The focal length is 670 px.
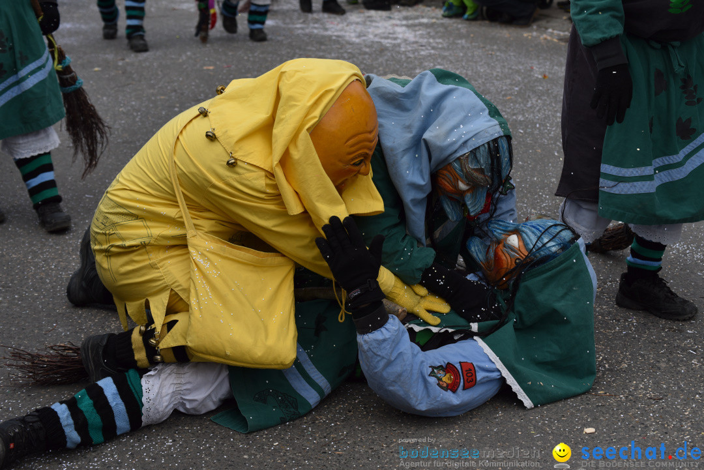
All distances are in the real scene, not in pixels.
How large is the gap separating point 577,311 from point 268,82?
1094 mm

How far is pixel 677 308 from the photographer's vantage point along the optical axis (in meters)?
2.36

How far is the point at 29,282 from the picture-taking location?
2689mm

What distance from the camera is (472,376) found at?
1845 mm

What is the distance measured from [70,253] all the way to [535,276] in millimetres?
2004

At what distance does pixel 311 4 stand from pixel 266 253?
6.00 m

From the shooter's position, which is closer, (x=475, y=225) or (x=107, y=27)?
(x=475, y=225)

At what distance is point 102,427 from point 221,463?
0.34 m

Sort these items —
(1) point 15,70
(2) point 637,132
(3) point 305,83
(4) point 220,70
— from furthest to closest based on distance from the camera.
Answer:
(4) point 220,70, (1) point 15,70, (2) point 637,132, (3) point 305,83

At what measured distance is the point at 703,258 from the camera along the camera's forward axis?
9.27 ft

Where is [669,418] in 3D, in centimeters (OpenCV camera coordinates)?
(88, 51, 186)

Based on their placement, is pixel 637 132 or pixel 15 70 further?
pixel 15 70

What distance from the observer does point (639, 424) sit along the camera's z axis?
6.03 ft

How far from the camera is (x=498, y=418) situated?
6.16 feet

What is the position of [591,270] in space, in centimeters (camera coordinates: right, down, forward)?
(73, 11, 203)

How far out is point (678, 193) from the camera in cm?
221

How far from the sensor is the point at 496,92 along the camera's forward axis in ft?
15.5

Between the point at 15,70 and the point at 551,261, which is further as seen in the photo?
the point at 15,70

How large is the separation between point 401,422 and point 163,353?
0.69 meters

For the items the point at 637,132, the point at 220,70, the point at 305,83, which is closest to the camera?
the point at 305,83

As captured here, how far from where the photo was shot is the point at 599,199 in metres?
2.22

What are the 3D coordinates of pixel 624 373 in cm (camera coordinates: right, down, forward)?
(85, 43, 209)

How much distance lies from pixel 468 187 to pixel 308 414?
0.80 metres
